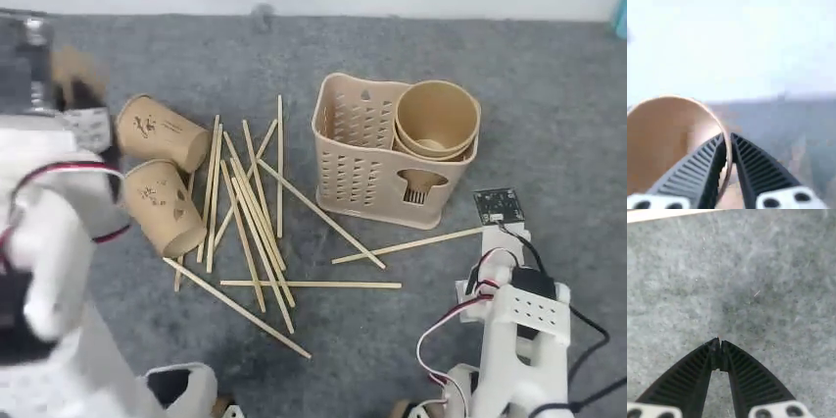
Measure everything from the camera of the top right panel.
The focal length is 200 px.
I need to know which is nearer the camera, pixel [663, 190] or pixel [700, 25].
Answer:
pixel [663, 190]
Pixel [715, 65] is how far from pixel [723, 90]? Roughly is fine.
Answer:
92 mm
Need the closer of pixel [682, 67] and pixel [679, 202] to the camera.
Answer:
pixel [679, 202]
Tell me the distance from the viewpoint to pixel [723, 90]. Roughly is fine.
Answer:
622 mm
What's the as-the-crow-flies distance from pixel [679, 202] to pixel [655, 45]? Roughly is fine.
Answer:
553 mm
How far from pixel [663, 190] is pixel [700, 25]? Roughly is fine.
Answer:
469 mm
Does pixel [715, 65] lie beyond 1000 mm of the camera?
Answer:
no
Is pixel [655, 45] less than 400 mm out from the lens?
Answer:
no
